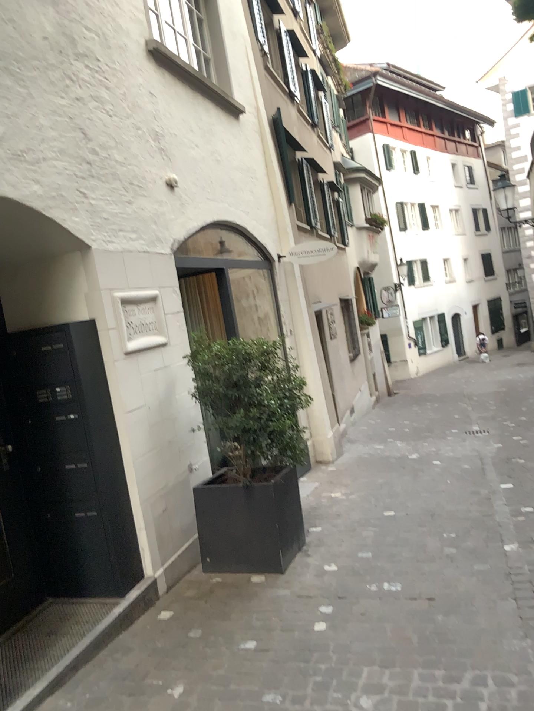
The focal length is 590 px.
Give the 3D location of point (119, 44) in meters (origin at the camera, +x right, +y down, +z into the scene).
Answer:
(-1.08, -2.25, 4.30)

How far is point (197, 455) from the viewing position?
4.68m

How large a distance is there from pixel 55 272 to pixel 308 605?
2.52m

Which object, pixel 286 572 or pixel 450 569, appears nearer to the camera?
pixel 450 569

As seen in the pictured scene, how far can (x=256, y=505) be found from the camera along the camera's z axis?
406 cm

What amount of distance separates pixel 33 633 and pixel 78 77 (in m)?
3.32

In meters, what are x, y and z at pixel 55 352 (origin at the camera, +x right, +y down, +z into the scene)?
(-1.27, 0.00, 3.55)

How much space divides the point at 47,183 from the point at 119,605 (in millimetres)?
2466

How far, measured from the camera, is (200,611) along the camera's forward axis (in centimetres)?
352

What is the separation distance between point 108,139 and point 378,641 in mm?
3441

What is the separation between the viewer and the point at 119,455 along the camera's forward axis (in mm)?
3701

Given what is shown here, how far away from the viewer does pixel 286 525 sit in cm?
418

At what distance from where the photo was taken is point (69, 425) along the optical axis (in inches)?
140

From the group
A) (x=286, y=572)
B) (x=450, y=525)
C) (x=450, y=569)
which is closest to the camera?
(x=450, y=569)

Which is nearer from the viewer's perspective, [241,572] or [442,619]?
[442,619]

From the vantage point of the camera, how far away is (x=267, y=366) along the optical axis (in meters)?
4.13

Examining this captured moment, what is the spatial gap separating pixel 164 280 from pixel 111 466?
153 cm

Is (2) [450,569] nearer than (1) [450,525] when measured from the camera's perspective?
Yes

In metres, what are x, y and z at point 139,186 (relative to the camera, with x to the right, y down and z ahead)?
(-0.94, -1.22, 4.30)

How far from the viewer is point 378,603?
10.9 feet

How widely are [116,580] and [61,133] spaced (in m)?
2.70

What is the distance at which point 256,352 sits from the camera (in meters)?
4.08

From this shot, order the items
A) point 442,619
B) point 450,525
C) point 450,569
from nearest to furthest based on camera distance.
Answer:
1. point 442,619
2. point 450,569
3. point 450,525
